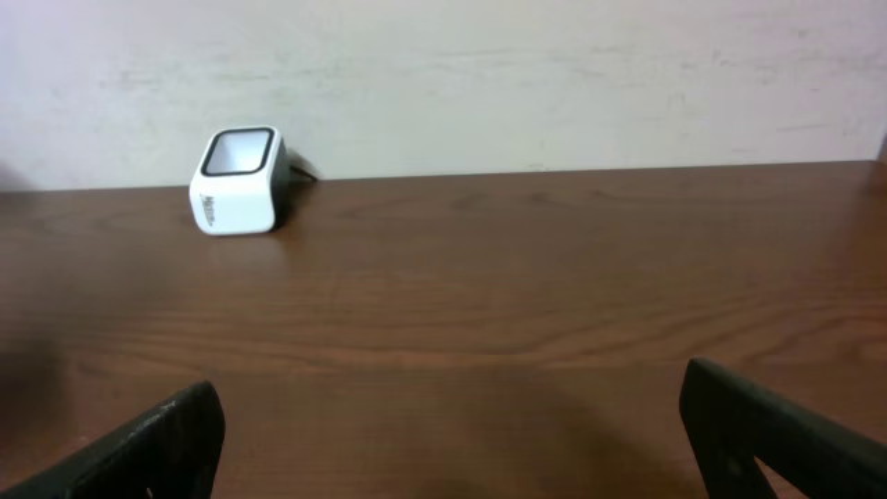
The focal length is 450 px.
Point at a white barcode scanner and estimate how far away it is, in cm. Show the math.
Location: (241, 175)
Endpoints: (191, 180), (288, 180)
Span in pixels = 288 - 191 = 97 px
Actual span ≈ 10.3 cm
Depth = focal length × actual span / span in pixels = 450 × 10.3 / 97 = 47.8 cm
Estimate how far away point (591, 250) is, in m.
0.435
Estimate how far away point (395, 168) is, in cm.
60.7
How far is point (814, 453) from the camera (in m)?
0.062
